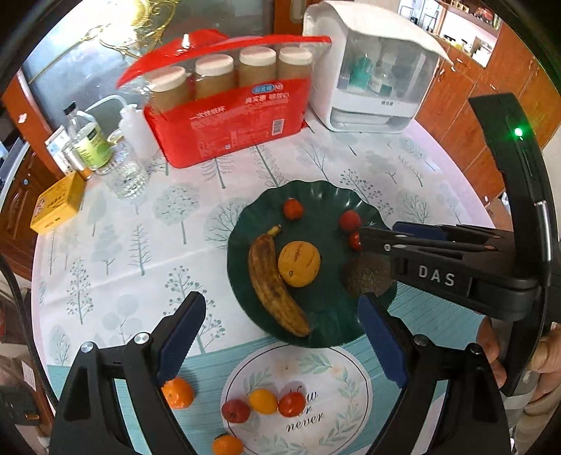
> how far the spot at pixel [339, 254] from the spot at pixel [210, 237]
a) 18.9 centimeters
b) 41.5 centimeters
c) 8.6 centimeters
a) 18.9 centimeters
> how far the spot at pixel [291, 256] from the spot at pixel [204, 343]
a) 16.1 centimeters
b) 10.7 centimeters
a) 16.1 centimeters
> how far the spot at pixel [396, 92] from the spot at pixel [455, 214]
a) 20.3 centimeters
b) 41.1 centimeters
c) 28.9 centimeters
c) 28.9 centimeters
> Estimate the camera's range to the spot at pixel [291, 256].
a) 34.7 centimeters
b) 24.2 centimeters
b) 24.2 centimeters
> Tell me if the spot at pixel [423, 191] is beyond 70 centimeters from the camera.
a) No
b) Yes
a) No
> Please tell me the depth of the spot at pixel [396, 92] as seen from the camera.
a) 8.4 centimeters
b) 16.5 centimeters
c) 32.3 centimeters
c) 32.3 centimeters
